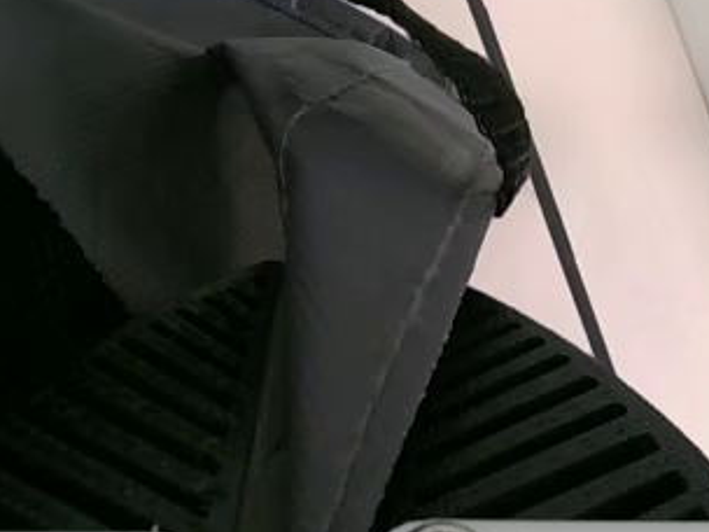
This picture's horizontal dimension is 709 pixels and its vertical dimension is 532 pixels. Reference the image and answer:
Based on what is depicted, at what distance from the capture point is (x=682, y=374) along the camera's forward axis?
677 mm

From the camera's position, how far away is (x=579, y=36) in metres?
0.69

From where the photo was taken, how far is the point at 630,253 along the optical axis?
66.4 cm

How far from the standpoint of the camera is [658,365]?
0.66 meters

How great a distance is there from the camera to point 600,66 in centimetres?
69.8

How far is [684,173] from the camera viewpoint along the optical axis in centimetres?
75.4

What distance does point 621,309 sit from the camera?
0.64 m

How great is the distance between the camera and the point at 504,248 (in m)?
0.56

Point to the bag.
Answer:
[369, 213]
